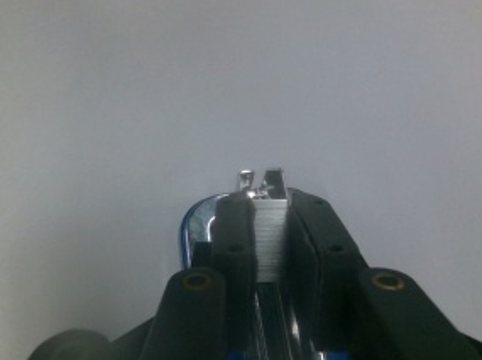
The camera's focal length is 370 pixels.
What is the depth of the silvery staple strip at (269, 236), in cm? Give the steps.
Real size ≈ 2.1 cm
Opposite edges: (269, 200), (269, 281)
Size in pixels = 281 - 200 = 81 px
Distance from the camera = focal length * real size / size in pixels = 370 * 2.1 / 81 = 9.6 cm
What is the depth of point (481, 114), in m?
0.182
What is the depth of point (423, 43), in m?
0.201
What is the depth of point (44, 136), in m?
0.167
